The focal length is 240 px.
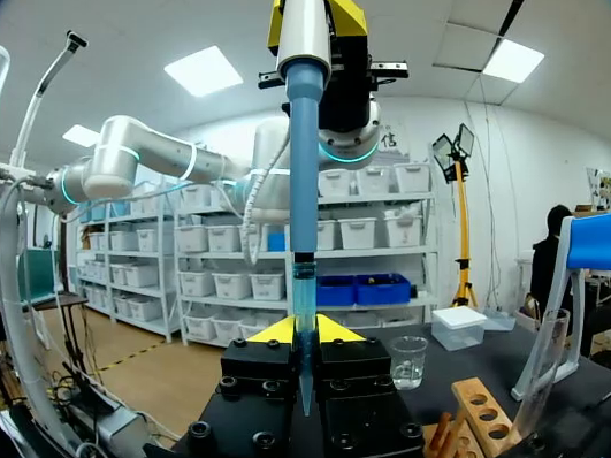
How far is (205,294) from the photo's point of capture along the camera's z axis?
210.0 cm

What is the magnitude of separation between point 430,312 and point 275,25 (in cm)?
228.3

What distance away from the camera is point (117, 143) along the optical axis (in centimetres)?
38.5

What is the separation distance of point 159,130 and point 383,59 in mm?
2997

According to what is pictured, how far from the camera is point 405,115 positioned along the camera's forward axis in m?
2.302

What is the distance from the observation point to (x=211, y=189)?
7.104 ft

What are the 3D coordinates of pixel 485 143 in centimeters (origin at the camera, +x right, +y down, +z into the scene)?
(205.1, -98.3, 209.3)

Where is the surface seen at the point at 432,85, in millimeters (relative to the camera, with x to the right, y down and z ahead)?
(1367, -1554, 2036)

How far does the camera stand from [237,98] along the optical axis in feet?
7.832

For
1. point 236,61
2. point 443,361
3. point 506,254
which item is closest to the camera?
point 443,361

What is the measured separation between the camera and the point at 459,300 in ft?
4.791

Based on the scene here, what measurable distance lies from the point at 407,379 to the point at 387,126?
2.531 m

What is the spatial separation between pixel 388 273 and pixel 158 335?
2.599m

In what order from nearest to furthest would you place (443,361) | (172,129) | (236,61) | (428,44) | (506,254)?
(443,361) → (428,44) → (236,61) → (506,254) → (172,129)

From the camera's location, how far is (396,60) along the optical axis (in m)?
1.737

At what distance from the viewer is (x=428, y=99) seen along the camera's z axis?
2252 millimetres

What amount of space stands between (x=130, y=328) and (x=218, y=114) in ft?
9.515

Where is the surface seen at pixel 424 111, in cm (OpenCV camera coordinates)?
(132.5, -132.4, 226.1)

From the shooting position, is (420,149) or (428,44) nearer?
(428,44)

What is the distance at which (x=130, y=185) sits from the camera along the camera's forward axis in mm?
437

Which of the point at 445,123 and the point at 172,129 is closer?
the point at 445,123

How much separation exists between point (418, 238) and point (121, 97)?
11.034 ft

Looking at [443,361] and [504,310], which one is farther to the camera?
[504,310]
